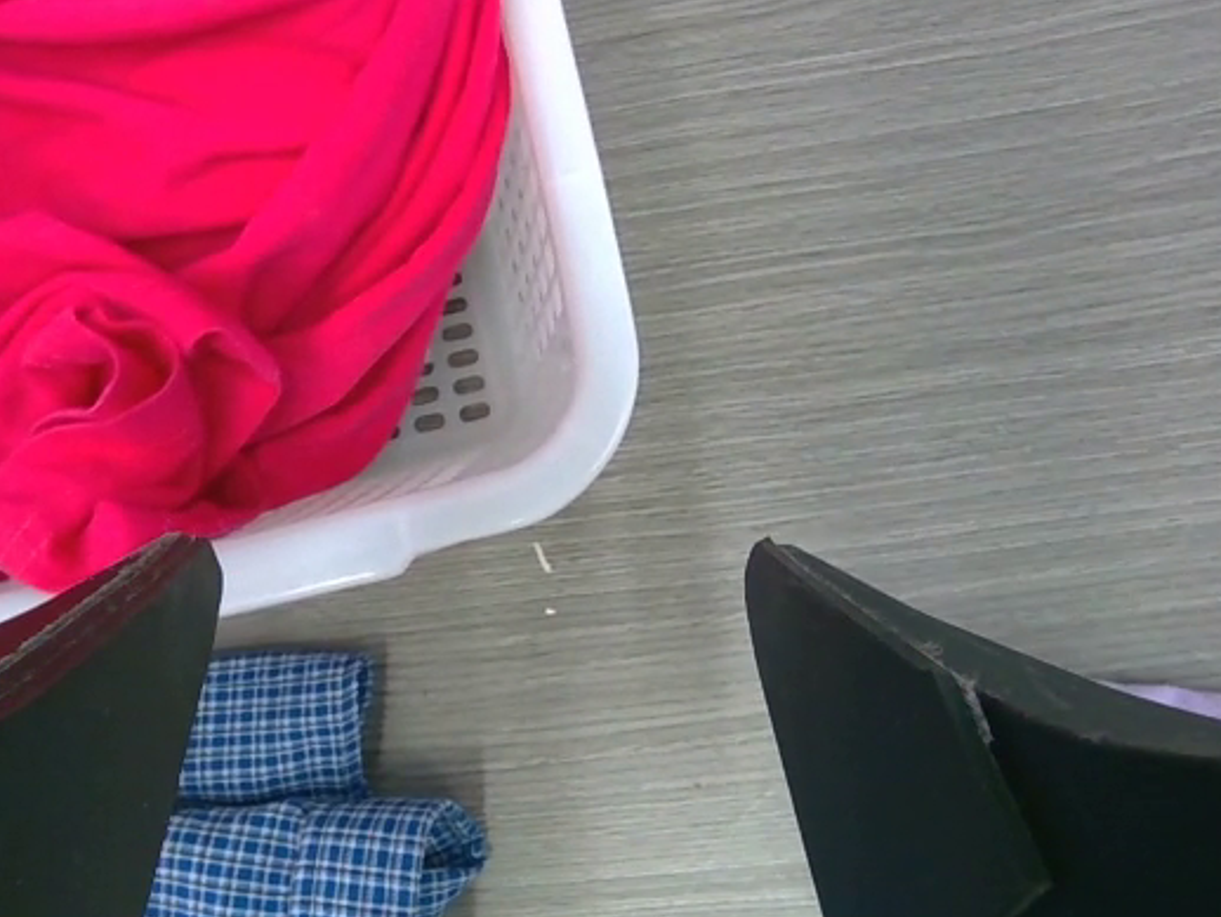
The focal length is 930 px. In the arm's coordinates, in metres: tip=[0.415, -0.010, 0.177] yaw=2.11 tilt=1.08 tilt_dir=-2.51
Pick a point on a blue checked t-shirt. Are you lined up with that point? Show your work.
Blue checked t-shirt: at (298, 892)
Going straight down, the gripper lands at: (568, 598)
Gap right in the image ≈ -0.075 m
Gap up in the image ≈ -0.084 m
Image right, in the arm's axes = (cos(yaw), sin(yaw)) = (cos(2.11), sin(2.11)) = (-0.513, 0.858)
Image up, in the arm's axes = (-sin(yaw), cos(yaw)) = (-0.858, -0.513)
Move = gap right · image right + gap up · image up = -0.075 · (-0.513, 0.858) + (-0.084) · (-0.858, -0.513) = (0.111, -0.021) m
New position = tip + move = (0.415, -0.010) + (0.111, -0.021) = (0.526, -0.031) m
Distance to move = √(0.111² + (-0.021)²) = 0.113 m
Lined up (within 0.02 m)? 0.113 ≥ 0.02, so no
